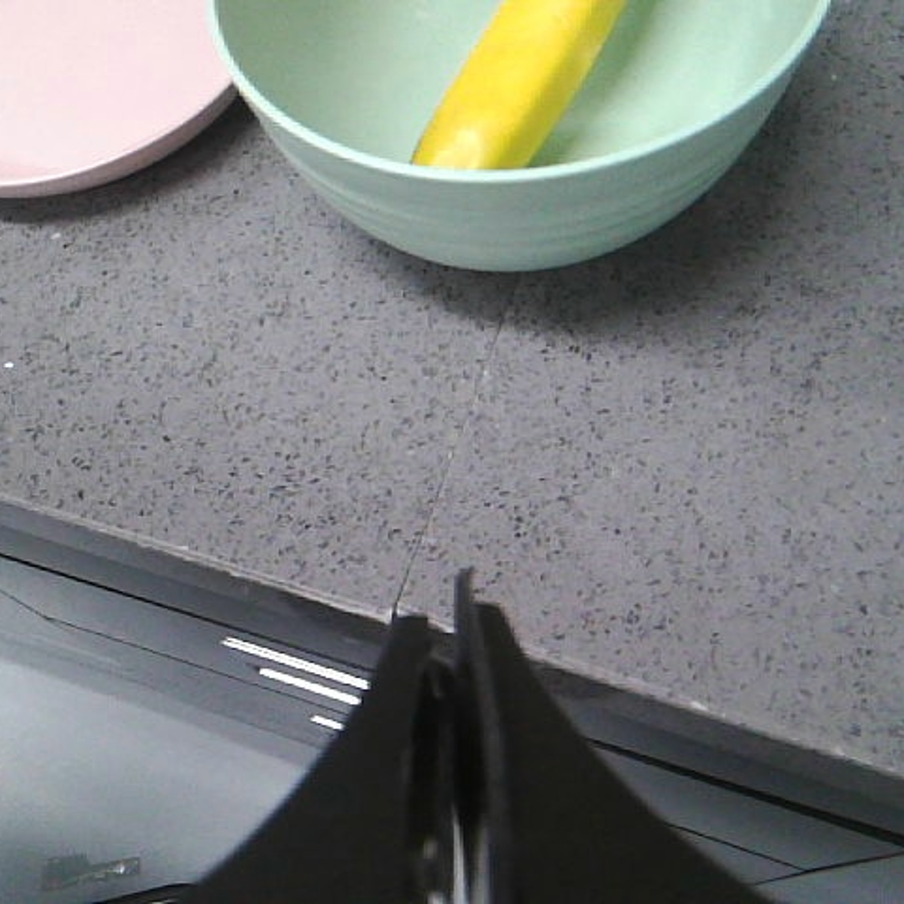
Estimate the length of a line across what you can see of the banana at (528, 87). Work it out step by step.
Actual size ≈ 4.0 cm
Opposite edges: (470, 52), (565, 110)
Apparent size = √((565 - 470)² + (110 - 52)²) = 111 px
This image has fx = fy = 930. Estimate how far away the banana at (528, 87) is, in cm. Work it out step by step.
Depth = focal length · actual size / apparent size = 930 · 4.0 / 111 = 33.5 cm
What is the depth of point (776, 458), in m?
0.307
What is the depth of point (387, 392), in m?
0.334
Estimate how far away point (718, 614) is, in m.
0.285
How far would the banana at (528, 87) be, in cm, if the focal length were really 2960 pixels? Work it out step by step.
Depth = focal length · actual size / apparent size = 2960 · 4.0 / 111 = 106.7 cm
